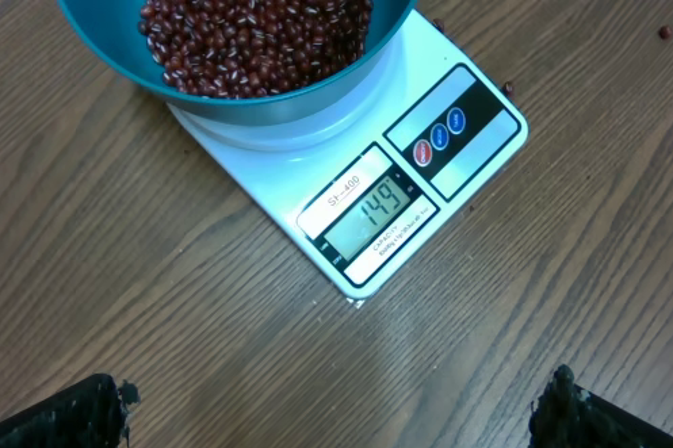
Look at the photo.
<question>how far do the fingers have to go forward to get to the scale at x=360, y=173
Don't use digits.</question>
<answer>Eighteen centimetres.</answer>
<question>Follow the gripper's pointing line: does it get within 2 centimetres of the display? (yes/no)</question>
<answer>No.</answer>
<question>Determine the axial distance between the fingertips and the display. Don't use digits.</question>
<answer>Seventeen centimetres.</answer>
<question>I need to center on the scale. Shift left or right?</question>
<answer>Right.</answer>
